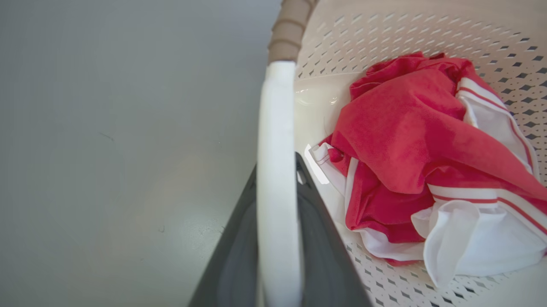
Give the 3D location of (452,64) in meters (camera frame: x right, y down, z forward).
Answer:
(0.168, -0.077, 0.188)

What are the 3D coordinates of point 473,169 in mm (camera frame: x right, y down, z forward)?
(165, 19, 164)

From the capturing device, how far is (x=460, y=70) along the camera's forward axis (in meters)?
0.190

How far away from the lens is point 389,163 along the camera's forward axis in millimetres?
171

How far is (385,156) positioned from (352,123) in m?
0.041

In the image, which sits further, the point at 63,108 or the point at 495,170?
the point at 63,108

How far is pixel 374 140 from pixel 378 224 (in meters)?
0.093

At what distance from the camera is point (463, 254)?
154 millimetres

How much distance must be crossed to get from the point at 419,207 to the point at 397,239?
40mm

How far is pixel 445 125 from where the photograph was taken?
0.157 meters

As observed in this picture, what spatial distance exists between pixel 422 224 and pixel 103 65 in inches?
15.85

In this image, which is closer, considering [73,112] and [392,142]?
[392,142]

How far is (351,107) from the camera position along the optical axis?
195 millimetres

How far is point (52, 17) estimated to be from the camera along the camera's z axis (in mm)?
268

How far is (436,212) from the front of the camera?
172 millimetres

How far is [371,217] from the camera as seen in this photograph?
0.215 meters

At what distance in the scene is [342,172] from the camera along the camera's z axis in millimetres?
214

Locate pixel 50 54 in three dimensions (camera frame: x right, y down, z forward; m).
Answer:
(-0.300, -0.124, 0.265)

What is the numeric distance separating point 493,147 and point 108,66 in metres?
0.410

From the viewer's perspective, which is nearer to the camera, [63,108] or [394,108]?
[394,108]

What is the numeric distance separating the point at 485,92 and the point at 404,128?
0.096 m
